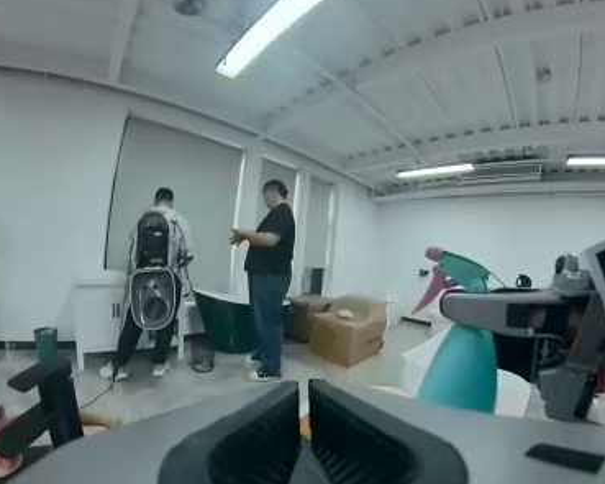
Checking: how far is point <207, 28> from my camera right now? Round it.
Estimated at 161 cm.

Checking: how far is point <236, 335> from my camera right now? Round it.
Estimated at 246 cm.

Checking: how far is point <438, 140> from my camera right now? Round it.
Estimated at 305 cm.

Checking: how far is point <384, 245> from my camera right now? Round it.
Estimated at 511 cm.

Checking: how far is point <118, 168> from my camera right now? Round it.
Estimated at 227 cm.

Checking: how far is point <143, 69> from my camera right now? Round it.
Estimated at 203 cm.

